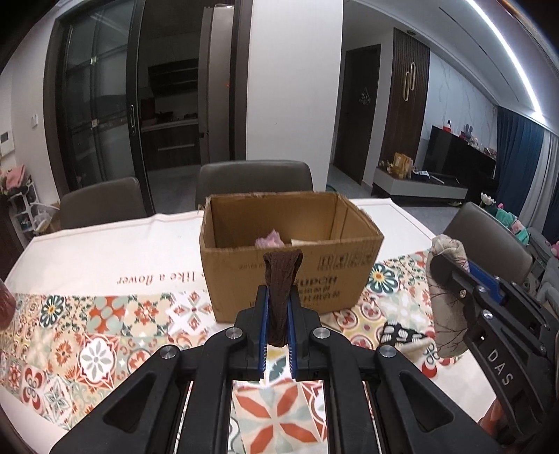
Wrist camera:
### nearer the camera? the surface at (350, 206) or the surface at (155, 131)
the surface at (350, 206)

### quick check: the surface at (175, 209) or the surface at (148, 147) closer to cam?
the surface at (175, 209)

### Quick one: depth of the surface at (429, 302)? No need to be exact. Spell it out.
thirty-five centimetres

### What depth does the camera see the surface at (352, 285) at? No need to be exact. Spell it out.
thirty centimetres

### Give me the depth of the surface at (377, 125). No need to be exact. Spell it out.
two hundred twenty-seven centimetres

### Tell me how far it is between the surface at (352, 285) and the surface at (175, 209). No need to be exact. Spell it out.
two hundred fifteen centimetres

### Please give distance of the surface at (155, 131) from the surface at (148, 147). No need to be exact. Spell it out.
twenty-nine centimetres

